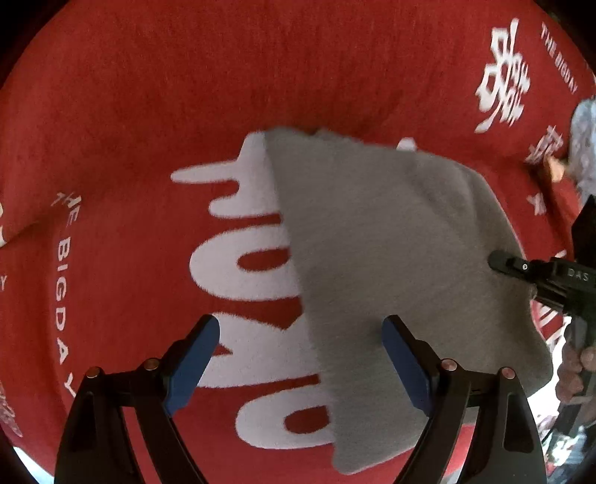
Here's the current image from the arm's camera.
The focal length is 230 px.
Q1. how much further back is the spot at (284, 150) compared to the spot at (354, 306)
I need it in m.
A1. 0.055 m

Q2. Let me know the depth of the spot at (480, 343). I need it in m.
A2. 0.127 m

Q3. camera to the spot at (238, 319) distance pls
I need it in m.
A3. 0.162 m

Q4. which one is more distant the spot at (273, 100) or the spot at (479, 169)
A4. the spot at (479, 169)

